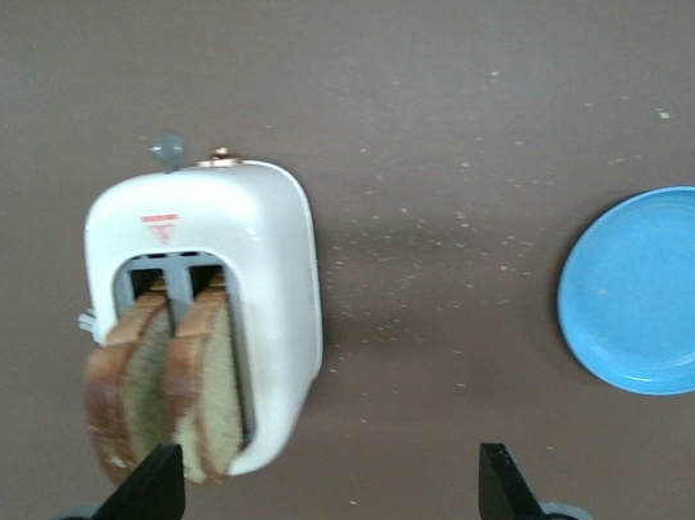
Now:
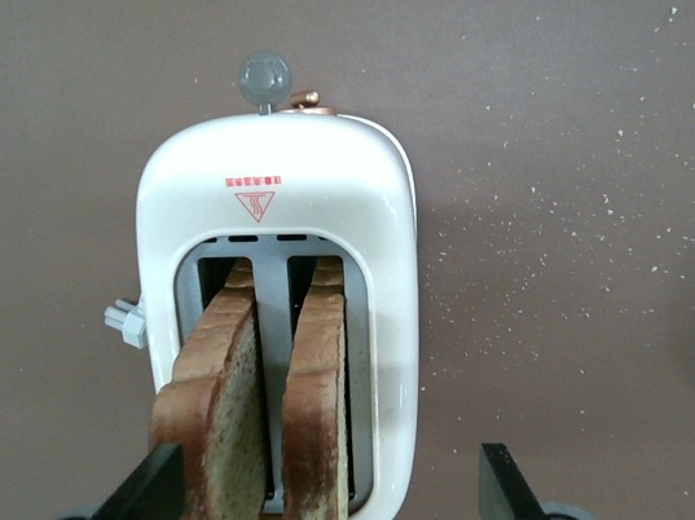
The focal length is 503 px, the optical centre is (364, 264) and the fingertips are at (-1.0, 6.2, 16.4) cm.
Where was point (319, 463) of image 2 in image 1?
[184, 387]
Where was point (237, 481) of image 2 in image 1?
[153, 416]
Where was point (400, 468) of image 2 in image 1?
[279, 416]
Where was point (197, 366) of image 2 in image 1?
[119, 337]
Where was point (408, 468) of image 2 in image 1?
[289, 418]
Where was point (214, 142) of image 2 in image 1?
[133, 193]
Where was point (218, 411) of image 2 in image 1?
[131, 364]
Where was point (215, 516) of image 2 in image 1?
[130, 430]
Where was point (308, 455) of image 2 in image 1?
[178, 383]
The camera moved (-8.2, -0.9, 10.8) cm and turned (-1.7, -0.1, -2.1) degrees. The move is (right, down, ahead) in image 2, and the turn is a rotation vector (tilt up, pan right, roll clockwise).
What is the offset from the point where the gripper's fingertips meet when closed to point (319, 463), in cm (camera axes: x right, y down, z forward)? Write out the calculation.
In image 1: (184, 387)
Lens distortion: small
With the camera's turn undone = (184, 387) rotated by (1.7, 0.1, 2.1) degrees = (182, 365)
Disparity in x = 182 - 319 = -137 px
Pixels from centre = 182 - 364 = -182 px
Depth = (focal length × move right - pixels from centre × move ahead) / disparity = (503 × (-8.2) - (-182) × 10.8) / (-137) = (-4124.6 - (-1965.6)) / (-137) = -2159 / (-137) = 15.8 cm
Right of the camera = (x - centre x) × depth / focal length = (319 - 364) × 15.8 / 503 = -1.4 cm
Down from the camera = (y - centre y) × depth / focal length = (463 - 264) × 15.8 / 503 = 6.3 cm
Offset = (right, down, depth) - fingertips = (-1.4, 6.3, 15.8) - (-1.0, 6.2, 16.4) = (-0.4, 0.1, -0.6) cm
Between the fingers? yes
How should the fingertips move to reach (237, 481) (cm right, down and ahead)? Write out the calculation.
In image 1: (153, 416)
Lens distortion: small
With the camera's turn undone = (153, 416) rotated by (1.7, 0.1, 2.1) degrees = (151, 392)
Disparity in y = 392 - 481 = -89 px
Pixels from centre = 392 - 264 = 128 px
Depth = (focal length × move down - pixels from centre × move ahead) / disparity = (503 × (-0.9) - 128 × 10.8) / (-89) = (-452.7 - 1382.4) / (-89) = -1835.1 / (-89) = 20.6 cm
Right of the camera = (x - centre x) × depth / focal length = (237 - 364) × 20.6 / 503 = -5.2 cm
Down from the camera = (y - centre y) × depth / focal length = (481 - 264) × 20.6 / 503 = 8.9 cm
Offset = (right, down, depth) - fingertips = (-5.2, 8.9, 20.6) - (-1.0, 6.2, 16.4) = (-4.2, 2.7, 4.2) cm
Between the fingers? no
